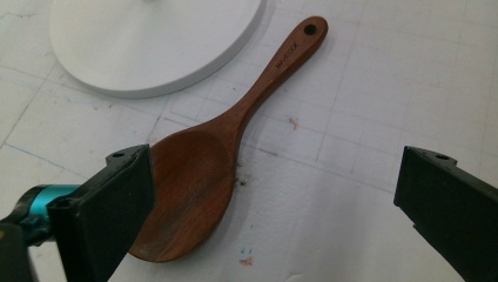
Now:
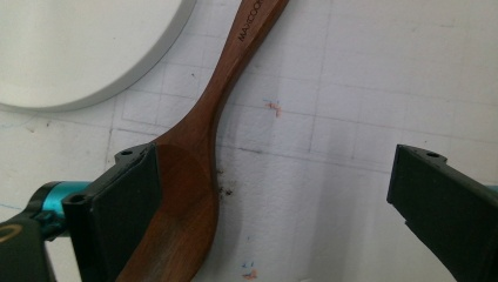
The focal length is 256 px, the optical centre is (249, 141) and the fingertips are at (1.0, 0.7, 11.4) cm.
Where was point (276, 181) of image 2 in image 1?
[285, 180]
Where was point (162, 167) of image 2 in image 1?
[193, 151]
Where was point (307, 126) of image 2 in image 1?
[317, 140]
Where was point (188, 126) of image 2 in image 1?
[224, 120]
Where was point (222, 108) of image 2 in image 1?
[253, 113]
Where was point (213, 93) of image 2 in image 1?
[248, 100]
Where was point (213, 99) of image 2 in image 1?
[247, 104]
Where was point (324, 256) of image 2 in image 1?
[317, 255]
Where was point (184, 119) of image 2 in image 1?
[222, 115]
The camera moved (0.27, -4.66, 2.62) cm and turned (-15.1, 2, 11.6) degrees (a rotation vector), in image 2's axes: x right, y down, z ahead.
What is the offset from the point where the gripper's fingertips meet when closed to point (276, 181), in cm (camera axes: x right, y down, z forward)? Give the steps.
In image 1: (285, 180)
Lens distortion: small
With the camera's turn undone = (285, 180) rotated by (15.1, -2, -11.6) degrees = (276, 105)
Shift in y = 105 - 181 = -76 px
Pixels from centre = 105 - 141 = -36 px
Depth = (focal length · move down - pixels from centre · move ahead) / shift = (256 · (-4.66) - (-36) · 2.62) / (-76) = (-1192.96 - (-94.32)) / (-76) = -1098.64 / (-76) = 14.5 cm
Right of the camera = (x - centre x) · depth / focal length = (276 - 249) · 14.5 / 256 = 1.5 cm
Down from the camera = (y - centre y) · depth / focal length = (181 - 141) · 14.5 / 256 = 2.3 cm
Offset = (right, down, depth) - fingertips = (1.5, 2.3, 14.5) - (1.0, 0.7, 11.4) = (0.5, 1.6, 3.1) cm
Would closing now pinch that exact spot? no
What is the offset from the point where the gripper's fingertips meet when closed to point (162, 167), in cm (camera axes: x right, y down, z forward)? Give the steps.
In image 1: (193, 151)
Lens distortion: small
With the camera's turn undone = (193, 151) rotated by (15.1, -2, -11.6) degrees = (179, 95)
Shift in y = 95 - 167 = -72 px
Pixels from centre = 95 - 141 = -46 px
Depth = (focal length · move down - pixels from centre · move ahead) / shift = (256 · (-4.66) - (-46) · 2.62) / (-72) = (-1192.96 - (-120.52)) / (-72) = -1072.44 / (-72) = 14.9 cm
Right of the camera = (x - centre x) · depth / focal length = (162 - 249) · 14.9 / 256 = -5.1 cm
Down from the camera = (y - centre y) · depth / focal length = (167 - 141) · 14.9 / 256 = 1.5 cm
Offset = (right, down, depth) - fingertips = (-5.1, 1.5, 14.9) - (1.0, 0.7, 11.4) = (-6.1, 0.8, 3.5) cm
Would closing now pinch that exact spot? no
